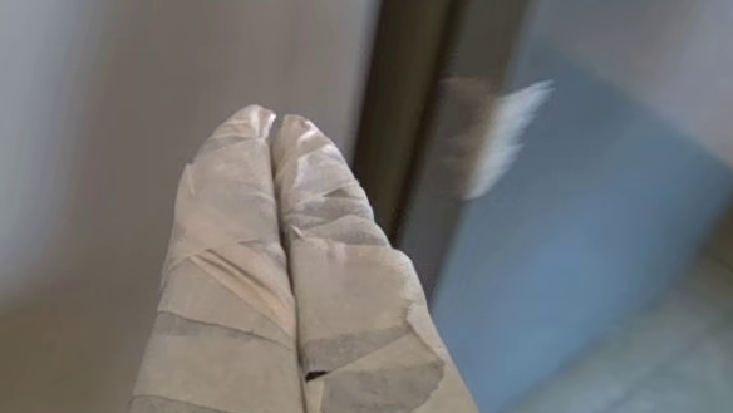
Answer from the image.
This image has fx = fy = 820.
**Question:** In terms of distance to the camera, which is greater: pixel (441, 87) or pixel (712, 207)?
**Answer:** pixel (712, 207)

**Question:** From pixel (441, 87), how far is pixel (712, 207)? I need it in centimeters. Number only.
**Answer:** 66.9

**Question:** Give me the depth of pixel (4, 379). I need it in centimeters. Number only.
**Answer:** 49.6

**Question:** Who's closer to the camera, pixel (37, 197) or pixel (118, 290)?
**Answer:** pixel (37, 197)

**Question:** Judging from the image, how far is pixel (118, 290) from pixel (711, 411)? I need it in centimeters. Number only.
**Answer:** 94.4

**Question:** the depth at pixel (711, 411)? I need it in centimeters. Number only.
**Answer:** 121.3

